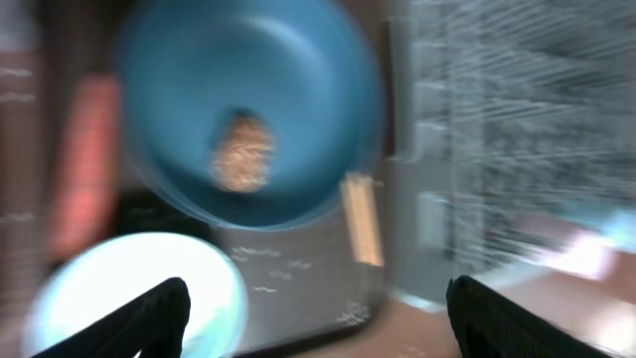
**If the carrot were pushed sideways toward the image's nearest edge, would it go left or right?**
left

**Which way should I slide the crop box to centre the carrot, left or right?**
left

